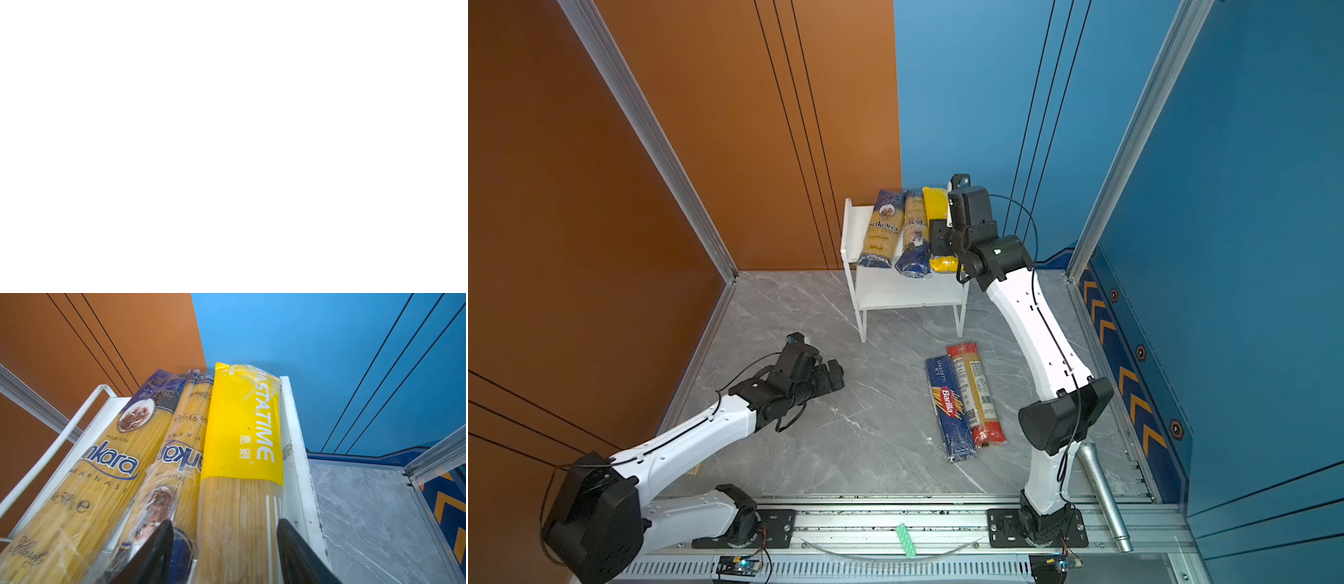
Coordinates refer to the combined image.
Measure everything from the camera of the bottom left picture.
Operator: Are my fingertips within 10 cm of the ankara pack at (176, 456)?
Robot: yes
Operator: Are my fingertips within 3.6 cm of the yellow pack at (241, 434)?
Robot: no
